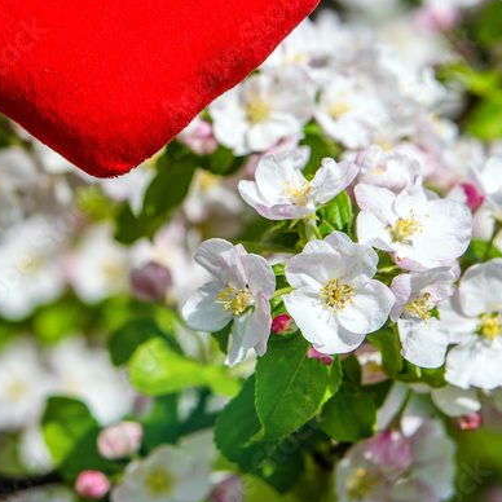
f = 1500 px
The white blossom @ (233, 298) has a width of 1.5 inches.
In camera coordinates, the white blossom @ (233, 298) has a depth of 18.8 inches.
